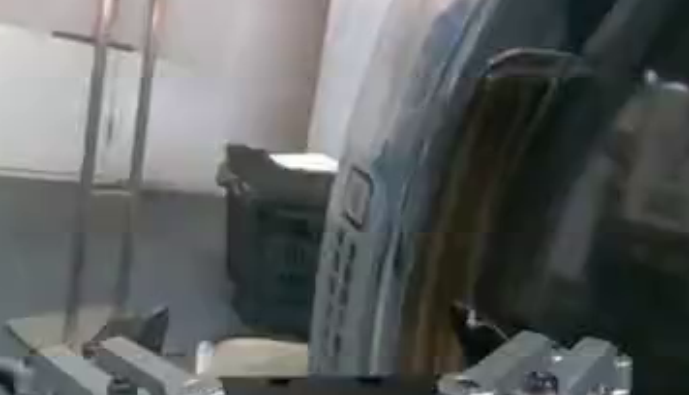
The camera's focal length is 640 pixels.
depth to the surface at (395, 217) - 10 in
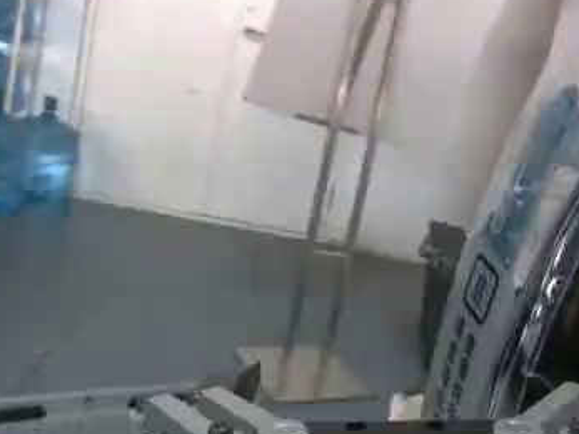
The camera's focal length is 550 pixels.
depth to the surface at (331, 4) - 51 in
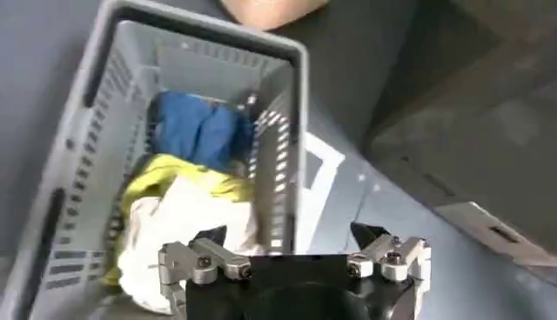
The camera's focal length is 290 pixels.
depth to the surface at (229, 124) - 22 in
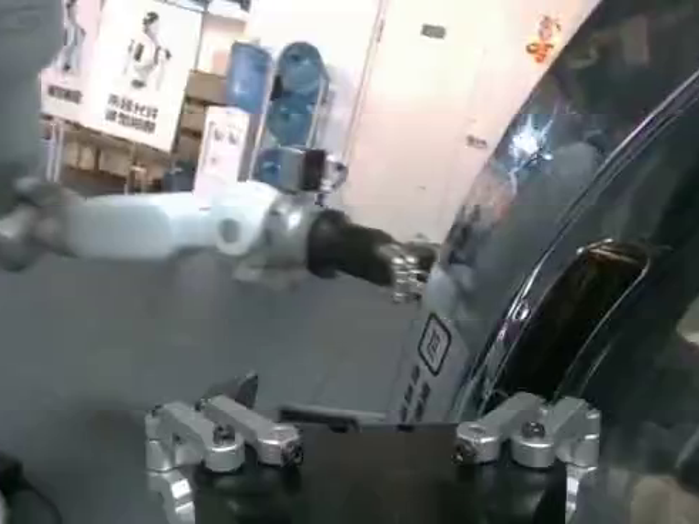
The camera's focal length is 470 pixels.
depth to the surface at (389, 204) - 141 in
